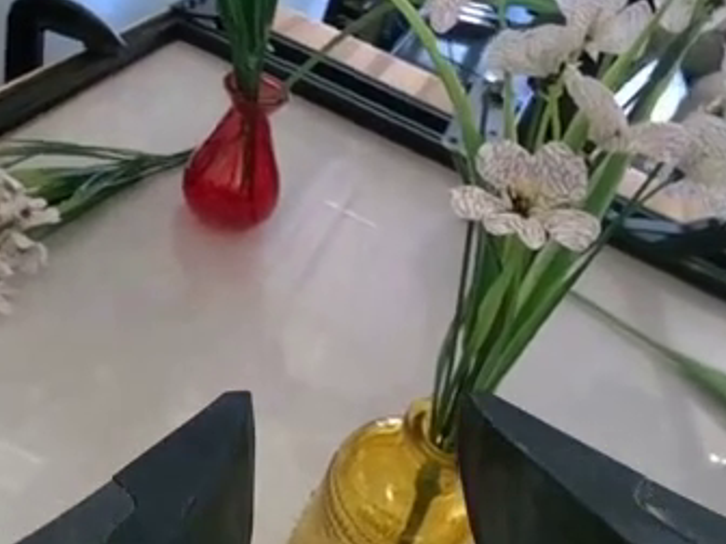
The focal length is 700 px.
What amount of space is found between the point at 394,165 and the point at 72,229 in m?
0.309

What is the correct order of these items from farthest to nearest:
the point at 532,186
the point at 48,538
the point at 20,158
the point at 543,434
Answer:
the point at 20,158 → the point at 532,186 → the point at 543,434 → the point at 48,538

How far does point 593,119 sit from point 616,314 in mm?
454

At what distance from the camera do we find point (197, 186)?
48.0cm

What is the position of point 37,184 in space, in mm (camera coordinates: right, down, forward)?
(-201, -54, 416)

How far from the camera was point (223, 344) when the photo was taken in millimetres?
423

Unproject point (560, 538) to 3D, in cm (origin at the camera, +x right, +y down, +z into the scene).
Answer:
(2.1, 2.8, 7.4)

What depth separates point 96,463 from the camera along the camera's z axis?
0.335m

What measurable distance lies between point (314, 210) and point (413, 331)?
0.437 ft

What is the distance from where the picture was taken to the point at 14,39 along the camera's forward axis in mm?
593

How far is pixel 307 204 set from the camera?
1.840 feet

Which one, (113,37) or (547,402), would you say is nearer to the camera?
(547,402)

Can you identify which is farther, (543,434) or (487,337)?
(487,337)

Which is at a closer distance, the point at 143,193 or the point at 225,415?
the point at 225,415

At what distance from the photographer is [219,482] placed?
0.250ft

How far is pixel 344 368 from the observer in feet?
1.457

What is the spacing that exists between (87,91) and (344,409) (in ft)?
1.166

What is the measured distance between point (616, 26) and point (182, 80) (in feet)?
1.667

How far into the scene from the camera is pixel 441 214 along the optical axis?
2.029 ft

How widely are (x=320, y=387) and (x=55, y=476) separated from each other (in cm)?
16.4

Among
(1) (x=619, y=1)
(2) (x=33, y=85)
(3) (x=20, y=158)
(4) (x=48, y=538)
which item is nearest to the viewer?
(4) (x=48, y=538)

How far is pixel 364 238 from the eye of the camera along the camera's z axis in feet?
1.819

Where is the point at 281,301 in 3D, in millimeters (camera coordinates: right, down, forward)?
(-56, 20, 470)
